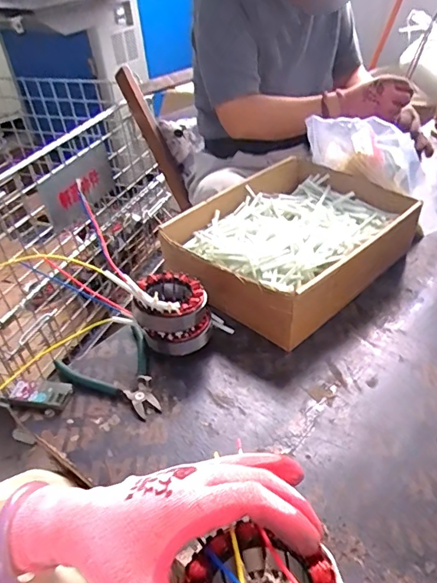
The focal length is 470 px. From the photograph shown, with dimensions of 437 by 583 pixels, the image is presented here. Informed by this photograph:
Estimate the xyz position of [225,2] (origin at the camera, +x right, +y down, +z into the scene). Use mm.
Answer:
(17, -527, 956)

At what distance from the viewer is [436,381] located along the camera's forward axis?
53.4cm

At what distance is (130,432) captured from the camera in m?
0.50

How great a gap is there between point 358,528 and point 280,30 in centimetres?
93.8

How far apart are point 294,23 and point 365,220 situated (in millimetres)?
515

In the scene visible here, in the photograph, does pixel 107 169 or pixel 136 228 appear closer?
pixel 107 169

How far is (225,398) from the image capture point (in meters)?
0.53

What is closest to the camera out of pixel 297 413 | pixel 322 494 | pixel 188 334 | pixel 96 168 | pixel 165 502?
pixel 165 502

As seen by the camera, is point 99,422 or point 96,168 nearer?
point 99,422

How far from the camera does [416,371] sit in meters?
0.55

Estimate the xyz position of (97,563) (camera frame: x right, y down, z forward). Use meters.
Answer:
(-0.066, 0.149, 0.238)

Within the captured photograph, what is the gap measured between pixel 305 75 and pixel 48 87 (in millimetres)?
792

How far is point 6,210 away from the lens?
117.4 centimetres

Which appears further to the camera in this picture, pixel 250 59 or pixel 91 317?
pixel 91 317

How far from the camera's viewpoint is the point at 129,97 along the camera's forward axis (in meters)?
1.24

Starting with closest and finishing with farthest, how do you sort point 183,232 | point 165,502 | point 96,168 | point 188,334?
1. point 165,502
2. point 188,334
3. point 183,232
4. point 96,168

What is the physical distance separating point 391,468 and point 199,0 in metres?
0.90

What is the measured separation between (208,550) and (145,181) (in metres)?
1.30

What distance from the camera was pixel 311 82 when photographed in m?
1.06

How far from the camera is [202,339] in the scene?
0.58 m

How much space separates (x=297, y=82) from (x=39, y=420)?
84.1cm

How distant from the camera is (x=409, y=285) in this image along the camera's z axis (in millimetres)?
684

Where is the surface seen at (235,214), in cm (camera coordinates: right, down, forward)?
(2.7, -11.1, 72.2)
